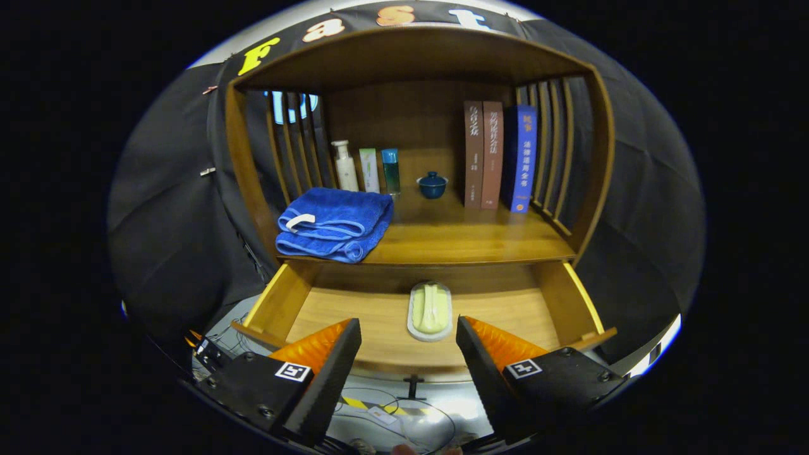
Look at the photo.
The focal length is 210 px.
Which one's further back, the small lidded blue cup or the worktop? Return JSON.
=> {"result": "small lidded blue cup"}
The white oval dish width in metres? Return JSON.
=> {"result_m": 0.074}
What's the z-distance of the wooden drawer from the camera in metres? Return JSON.
=> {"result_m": 0.337}
